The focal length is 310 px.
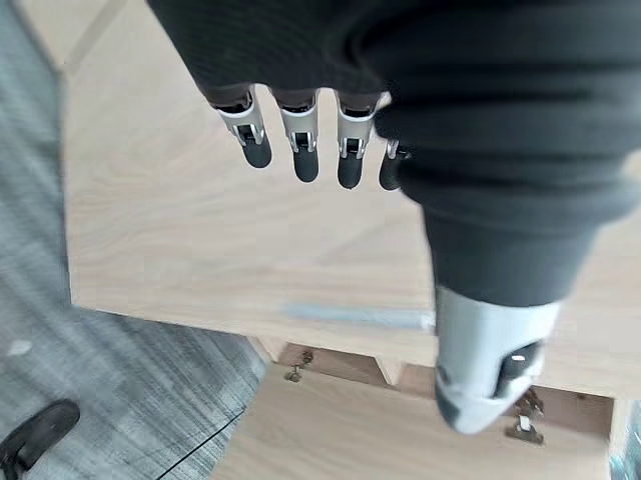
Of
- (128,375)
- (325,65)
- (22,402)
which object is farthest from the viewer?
(128,375)

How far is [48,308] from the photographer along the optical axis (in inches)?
23.21

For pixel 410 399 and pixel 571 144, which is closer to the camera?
pixel 571 144

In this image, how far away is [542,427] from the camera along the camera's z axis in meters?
0.558

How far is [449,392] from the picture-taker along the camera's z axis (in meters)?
0.094

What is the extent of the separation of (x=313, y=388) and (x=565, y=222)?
2.793 feet

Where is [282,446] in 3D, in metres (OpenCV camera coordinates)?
(-0.105, 0.453, 0.750)

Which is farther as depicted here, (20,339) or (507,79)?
(20,339)

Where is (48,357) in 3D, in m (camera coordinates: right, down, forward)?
(-0.520, 0.188, 0.586)

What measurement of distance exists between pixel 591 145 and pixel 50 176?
31.42 inches

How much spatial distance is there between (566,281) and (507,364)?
0.090ft

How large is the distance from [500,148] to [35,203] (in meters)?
0.776

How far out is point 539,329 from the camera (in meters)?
0.076

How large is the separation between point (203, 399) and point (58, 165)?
62.7 cm

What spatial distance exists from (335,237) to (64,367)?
64.5 centimetres

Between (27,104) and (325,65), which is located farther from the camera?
(27,104)

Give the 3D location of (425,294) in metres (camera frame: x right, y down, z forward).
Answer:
(0.079, 0.030, 0.251)

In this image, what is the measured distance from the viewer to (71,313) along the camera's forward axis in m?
0.617

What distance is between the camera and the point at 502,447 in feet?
1.850

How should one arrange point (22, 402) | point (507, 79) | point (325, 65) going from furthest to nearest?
1. point (22, 402)
2. point (325, 65)
3. point (507, 79)

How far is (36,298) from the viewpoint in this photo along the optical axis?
0.575 m

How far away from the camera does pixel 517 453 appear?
0.548 m

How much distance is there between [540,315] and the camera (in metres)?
0.073
